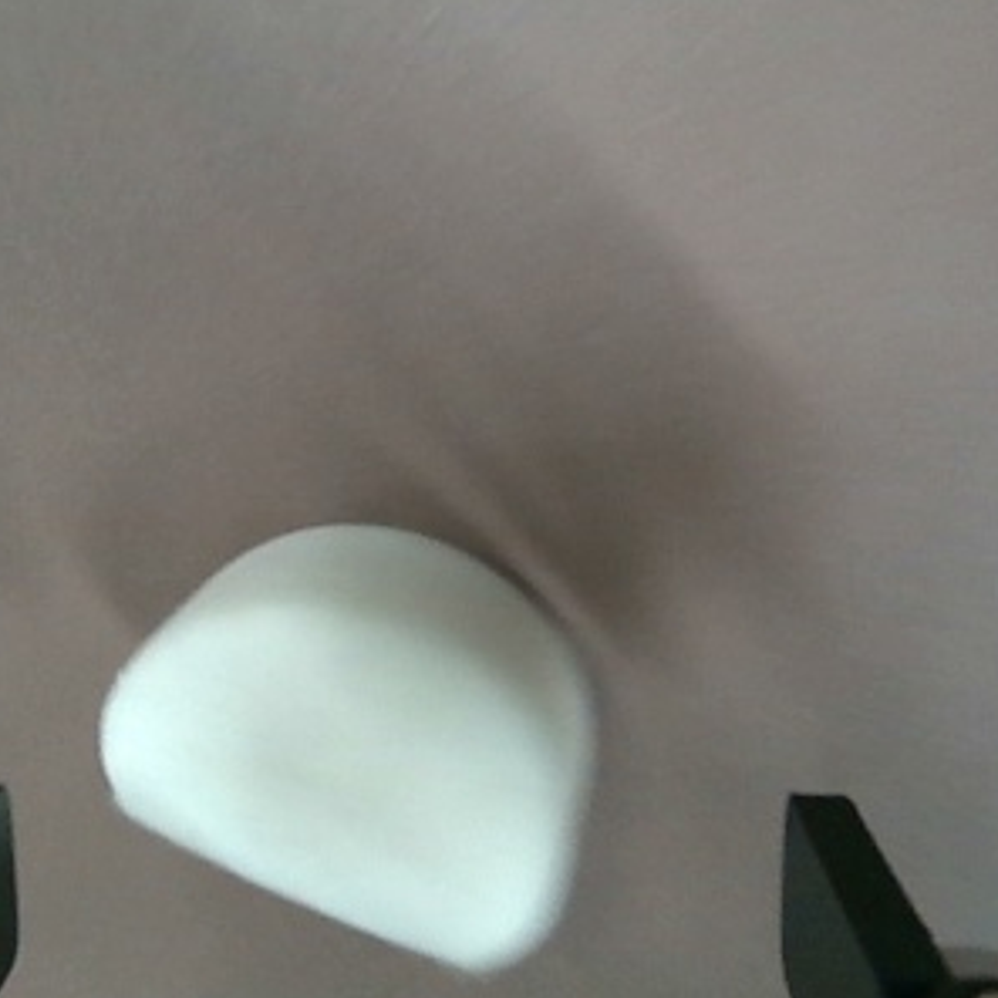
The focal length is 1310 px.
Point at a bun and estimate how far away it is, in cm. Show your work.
Pixel: (359, 740)
Endpoints: (156, 632), (584, 815)
Size in the image = √((584 − 156)² + (815 − 632)²) = 465 px
Physical size ≈ 5.8 cm
Distance = focal length × physical size / size in the image = 1310 × 5.8 / 465 = 16.3 cm
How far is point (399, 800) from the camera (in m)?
0.156
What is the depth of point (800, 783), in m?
0.179
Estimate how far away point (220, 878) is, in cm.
19.7
